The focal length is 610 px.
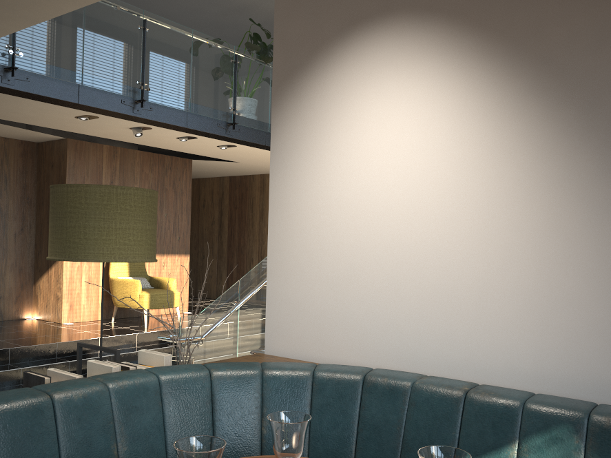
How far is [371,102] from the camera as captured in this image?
2224 mm

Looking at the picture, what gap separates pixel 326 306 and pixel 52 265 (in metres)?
7.81

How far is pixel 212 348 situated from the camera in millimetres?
5910

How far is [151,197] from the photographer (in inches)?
99.4

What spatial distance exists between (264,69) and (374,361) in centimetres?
727

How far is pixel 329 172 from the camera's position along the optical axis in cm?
233

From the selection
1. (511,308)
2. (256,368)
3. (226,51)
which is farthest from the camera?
(226,51)

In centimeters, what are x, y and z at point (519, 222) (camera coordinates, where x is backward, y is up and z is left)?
(-187, 2, -66)

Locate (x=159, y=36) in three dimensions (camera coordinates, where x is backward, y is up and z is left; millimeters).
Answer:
(-7387, 2287, 1738)

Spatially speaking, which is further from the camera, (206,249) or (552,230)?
(206,249)

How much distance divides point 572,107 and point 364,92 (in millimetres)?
740

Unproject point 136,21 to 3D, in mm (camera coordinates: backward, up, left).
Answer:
(-7127, 2384, 1942)

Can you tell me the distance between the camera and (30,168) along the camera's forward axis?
939 cm

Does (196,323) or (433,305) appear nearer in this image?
(433,305)

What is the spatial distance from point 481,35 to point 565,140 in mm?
453

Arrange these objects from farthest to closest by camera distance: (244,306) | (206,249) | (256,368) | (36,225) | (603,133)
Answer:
(206,249) > (36,225) > (244,306) > (256,368) > (603,133)

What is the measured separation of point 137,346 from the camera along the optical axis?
26.8 feet

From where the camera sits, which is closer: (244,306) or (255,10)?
(244,306)

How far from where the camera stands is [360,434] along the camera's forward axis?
1903 mm

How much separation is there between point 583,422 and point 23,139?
929 cm

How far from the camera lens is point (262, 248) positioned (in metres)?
12.7

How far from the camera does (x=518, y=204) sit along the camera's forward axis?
1.88 meters

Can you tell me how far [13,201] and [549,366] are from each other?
8.98 meters
